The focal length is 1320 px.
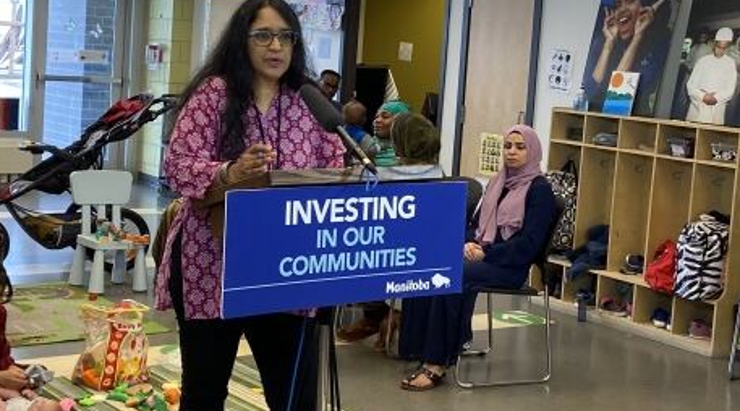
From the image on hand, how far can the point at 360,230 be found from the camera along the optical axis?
9.65ft

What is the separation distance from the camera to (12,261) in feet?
27.6

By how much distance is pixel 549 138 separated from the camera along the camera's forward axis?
26.6 ft

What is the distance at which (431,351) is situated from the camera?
5846 millimetres

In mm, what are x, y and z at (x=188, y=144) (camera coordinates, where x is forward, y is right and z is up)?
(3366, -457, 153)

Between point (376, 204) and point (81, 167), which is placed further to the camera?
point (81, 167)

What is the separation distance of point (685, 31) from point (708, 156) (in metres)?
0.78

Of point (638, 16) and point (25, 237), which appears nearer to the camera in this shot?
point (638, 16)

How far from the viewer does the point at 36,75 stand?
42.2 ft

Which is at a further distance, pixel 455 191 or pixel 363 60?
pixel 363 60

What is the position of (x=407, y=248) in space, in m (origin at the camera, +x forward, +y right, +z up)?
(3.02, 0.09, -0.10)

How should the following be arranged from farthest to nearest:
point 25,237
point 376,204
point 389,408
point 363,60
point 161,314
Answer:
point 363,60, point 25,237, point 161,314, point 389,408, point 376,204

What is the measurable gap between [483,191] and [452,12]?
115 inches

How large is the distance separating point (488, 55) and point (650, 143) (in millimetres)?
1882

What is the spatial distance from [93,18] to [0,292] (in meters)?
8.67

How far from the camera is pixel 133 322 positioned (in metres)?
5.47

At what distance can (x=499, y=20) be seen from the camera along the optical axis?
9.03 metres

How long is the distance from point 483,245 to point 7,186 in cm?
310

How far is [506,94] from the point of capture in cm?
897

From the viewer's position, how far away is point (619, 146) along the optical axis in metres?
7.49

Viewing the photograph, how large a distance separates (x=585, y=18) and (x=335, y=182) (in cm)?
560

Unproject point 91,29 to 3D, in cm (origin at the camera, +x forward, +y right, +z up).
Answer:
(1322, -274, 173)

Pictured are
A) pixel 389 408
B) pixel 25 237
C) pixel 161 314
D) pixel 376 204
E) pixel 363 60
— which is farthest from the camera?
pixel 363 60
